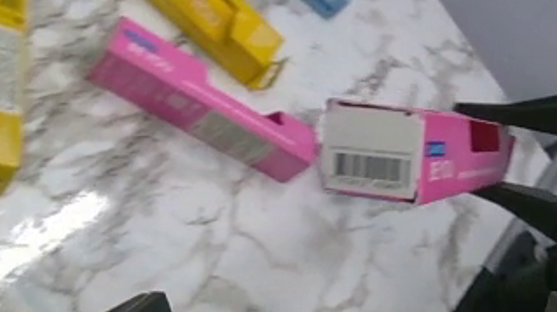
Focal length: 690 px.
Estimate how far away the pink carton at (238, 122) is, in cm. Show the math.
Real size ~ 15.3 cm
Edge pixels: (109, 49), (309, 163)
Size in the image = sqrt((309 - 109)**2 + (163 - 49)**2) = 230 px
Distance = focal length * real size / size in the image = 690 * 15.3 / 230 = 45.9 cm
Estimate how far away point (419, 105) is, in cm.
69.4
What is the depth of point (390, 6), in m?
0.728
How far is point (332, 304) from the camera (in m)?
0.512
